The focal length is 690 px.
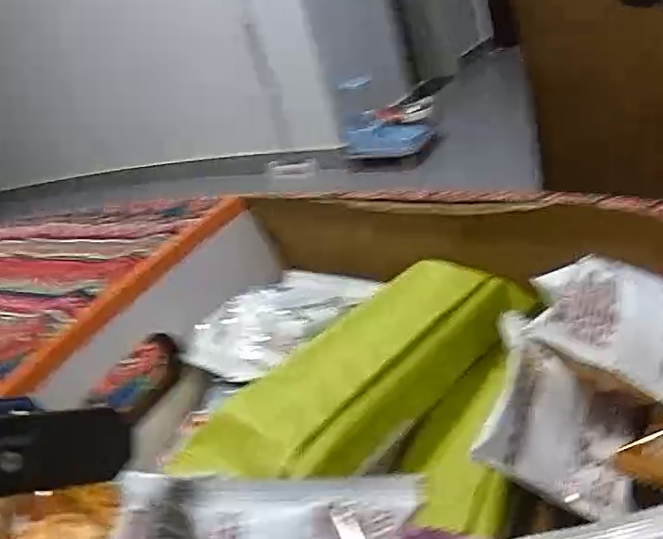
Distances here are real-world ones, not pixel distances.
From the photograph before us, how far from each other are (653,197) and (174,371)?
32.98 inches

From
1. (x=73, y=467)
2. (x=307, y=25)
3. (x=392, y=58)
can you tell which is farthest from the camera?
(x=392, y=58)

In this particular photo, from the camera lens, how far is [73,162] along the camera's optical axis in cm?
350.6

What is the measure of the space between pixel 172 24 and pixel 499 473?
9.612ft

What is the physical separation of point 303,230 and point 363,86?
9.106 feet

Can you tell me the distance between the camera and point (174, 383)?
273mm

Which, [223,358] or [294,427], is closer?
[294,427]

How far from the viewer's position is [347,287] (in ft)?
0.958

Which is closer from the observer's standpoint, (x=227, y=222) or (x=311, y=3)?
(x=227, y=222)

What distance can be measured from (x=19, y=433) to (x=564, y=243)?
20.7cm

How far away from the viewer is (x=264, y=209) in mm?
324

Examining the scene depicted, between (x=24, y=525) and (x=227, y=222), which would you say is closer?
(x=24, y=525)

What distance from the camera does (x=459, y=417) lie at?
0.224 meters

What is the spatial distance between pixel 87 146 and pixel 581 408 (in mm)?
3512

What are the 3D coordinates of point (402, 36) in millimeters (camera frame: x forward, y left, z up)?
(3370, -370, 1198)

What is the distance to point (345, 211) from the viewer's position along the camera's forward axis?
305 mm

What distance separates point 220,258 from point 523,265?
131 mm

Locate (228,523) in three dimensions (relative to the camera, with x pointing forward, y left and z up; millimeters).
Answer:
(132, 21, -51)

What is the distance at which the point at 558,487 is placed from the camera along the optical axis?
188 millimetres

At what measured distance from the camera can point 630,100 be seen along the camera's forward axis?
2.878 feet

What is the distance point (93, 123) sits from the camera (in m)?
3.302

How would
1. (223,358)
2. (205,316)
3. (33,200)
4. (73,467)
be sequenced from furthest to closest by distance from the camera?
(33,200)
(205,316)
(223,358)
(73,467)

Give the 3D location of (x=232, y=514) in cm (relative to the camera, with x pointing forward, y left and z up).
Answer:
(13.5, 2.0, -5.0)
